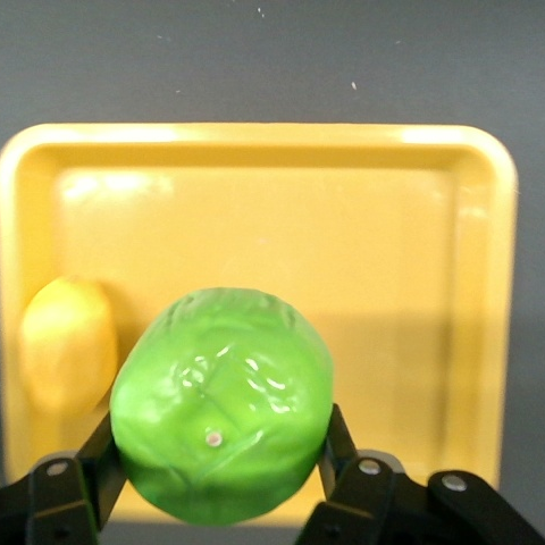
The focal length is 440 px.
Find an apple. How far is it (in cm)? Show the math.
Pixel: (221, 402)
Endpoints: (162, 510), (286, 303)
Size in pixels = sqrt((286 - 162)^2 + (510 - 303)^2) = 241 px
Actual size: about 7.5 cm
Depth = focal length * actual size / size in pixels = 440 * 7.5 / 241 = 13.7 cm
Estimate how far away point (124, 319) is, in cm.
30.9
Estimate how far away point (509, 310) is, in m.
0.304
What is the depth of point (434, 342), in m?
0.304
